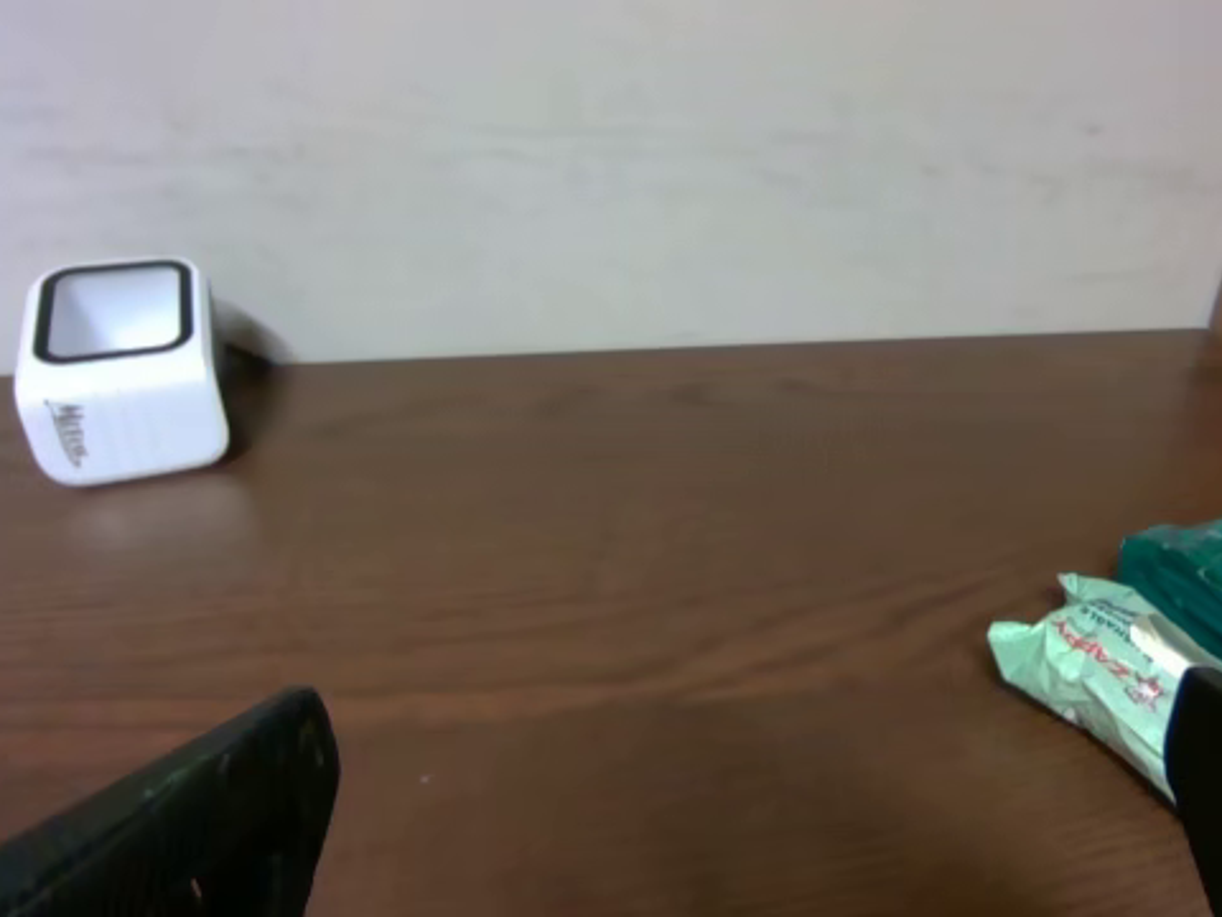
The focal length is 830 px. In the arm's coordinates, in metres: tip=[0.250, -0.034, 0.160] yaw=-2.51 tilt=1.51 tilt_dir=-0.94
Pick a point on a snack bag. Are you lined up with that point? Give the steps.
Snack bag: at (1101, 661)
Where the gripper would land if lowered vertically: below the image
Offset right in the image ≈ 0.139 m
Offset up in the image ≈ 0.170 m
Image right, in the arm's axes = (cos(yaw), sin(yaw)) = (cos(-2.51), sin(-2.51)) = (-0.807, -0.590)
Image up, in the arm's axes = (-sin(yaw), cos(yaw)) = (0.590, -0.807)
Move = offset right · image right + offset up · image up = 0.139 · (-0.807, -0.590) + 0.170 · (0.590, -0.807) = (-0.012, -0.219) m
Goal = tip + move = (0.250, -0.034) + (-0.012, -0.219) = (0.238, -0.253) m
Length of the move = √((-0.012)² + (-0.219)²) = 0.219 m
Lined up (within 0.02 m)? 0.219 ≥ 0.02, so no
